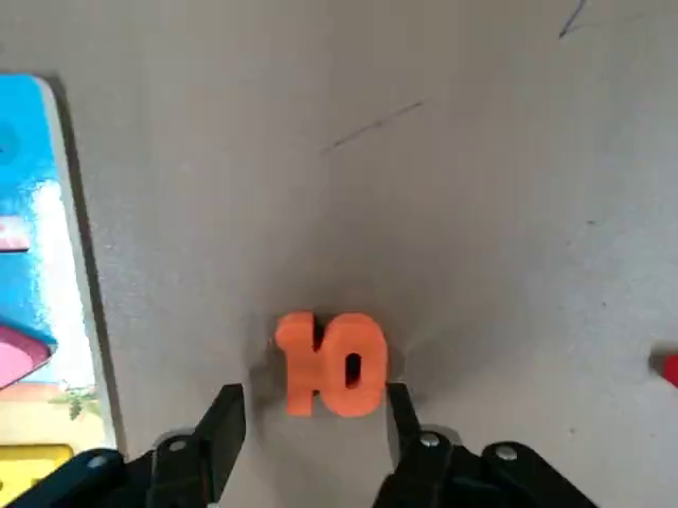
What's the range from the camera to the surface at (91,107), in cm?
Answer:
14.0
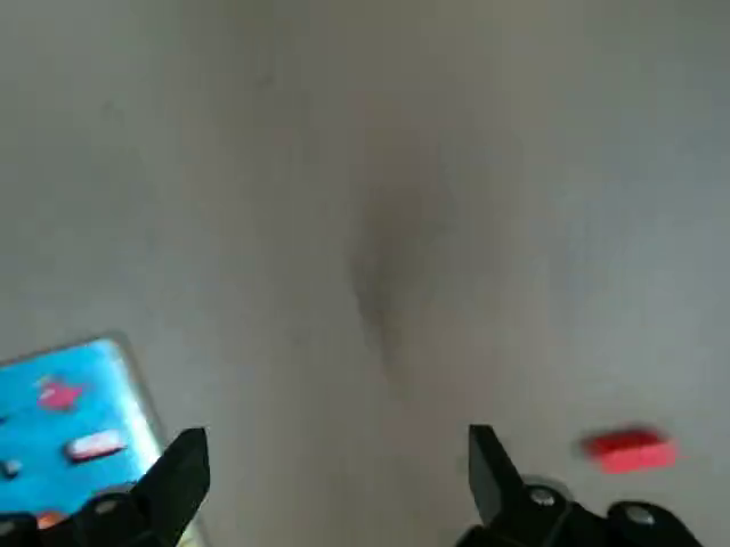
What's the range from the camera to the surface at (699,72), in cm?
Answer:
18.4
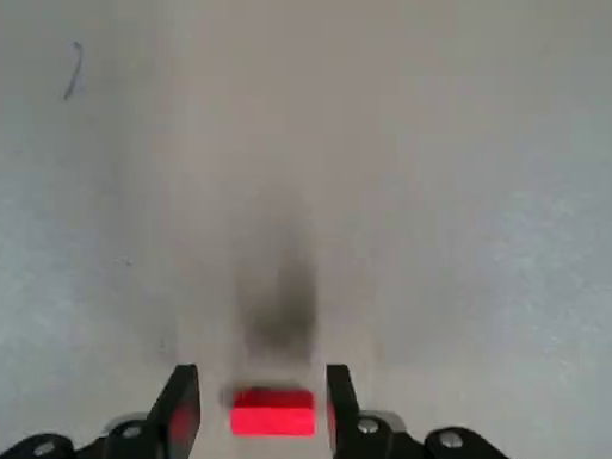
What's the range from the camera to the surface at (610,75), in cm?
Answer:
15.8
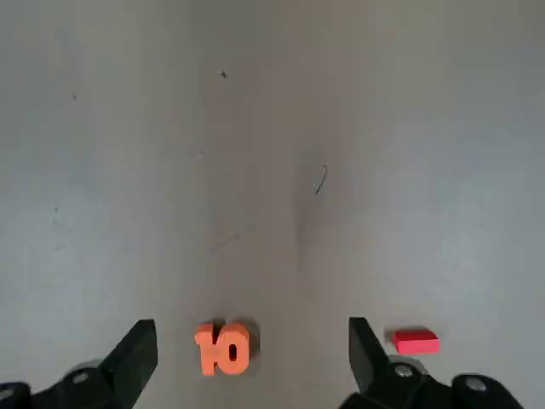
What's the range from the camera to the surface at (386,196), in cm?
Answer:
23.7
